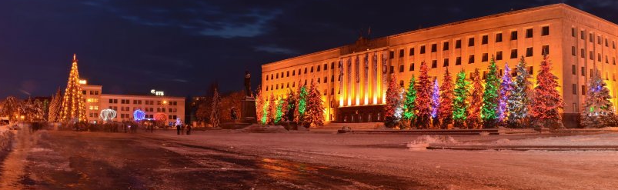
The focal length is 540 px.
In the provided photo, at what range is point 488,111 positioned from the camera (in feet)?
189

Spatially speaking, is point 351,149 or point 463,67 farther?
point 463,67

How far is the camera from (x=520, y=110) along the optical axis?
179ft

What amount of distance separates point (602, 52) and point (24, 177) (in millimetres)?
68113

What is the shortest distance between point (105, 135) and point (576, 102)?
50.6 metres

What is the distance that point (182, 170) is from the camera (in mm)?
14637

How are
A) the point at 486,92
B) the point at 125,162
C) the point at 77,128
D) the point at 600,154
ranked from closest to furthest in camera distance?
the point at 125,162 < the point at 600,154 < the point at 486,92 < the point at 77,128

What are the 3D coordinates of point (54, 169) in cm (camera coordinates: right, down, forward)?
(-684, 200, 1437)

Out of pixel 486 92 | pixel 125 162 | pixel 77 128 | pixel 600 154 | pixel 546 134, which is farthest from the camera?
pixel 77 128

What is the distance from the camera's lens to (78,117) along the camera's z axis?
71.2 m

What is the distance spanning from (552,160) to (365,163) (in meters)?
6.49

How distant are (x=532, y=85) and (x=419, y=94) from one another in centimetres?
1331

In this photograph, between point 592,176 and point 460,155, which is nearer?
point 592,176

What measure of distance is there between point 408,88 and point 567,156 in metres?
55.2

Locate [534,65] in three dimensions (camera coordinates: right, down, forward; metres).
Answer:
(26.22, -3.49, 63.26)

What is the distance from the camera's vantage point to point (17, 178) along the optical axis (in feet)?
40.5

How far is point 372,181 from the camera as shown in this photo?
39.8 feet

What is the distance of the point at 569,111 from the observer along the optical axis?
60.4m

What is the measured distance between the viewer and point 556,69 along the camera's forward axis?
200ft

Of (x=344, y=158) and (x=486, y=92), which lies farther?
(x=486, y=92)

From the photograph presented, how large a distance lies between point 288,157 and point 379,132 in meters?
33.4

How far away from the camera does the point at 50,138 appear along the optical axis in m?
38.8

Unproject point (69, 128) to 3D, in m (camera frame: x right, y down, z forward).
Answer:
(-31.31, 4.43, 70.08)
